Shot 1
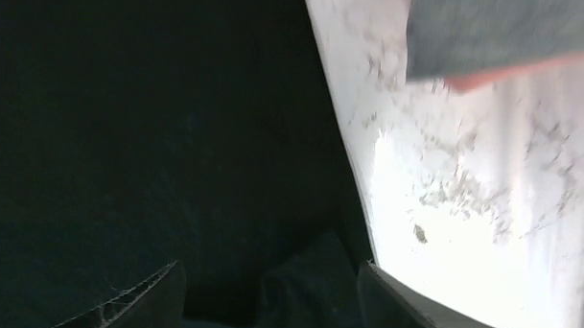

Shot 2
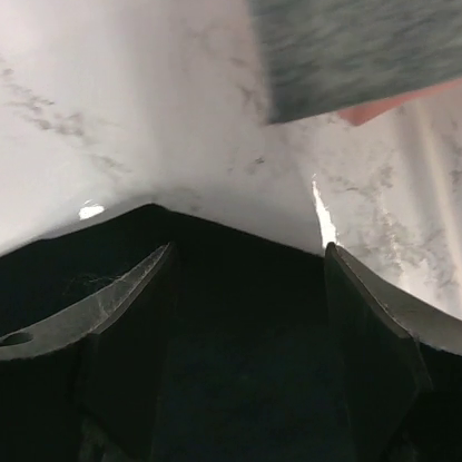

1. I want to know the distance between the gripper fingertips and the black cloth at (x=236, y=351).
0.04 meters
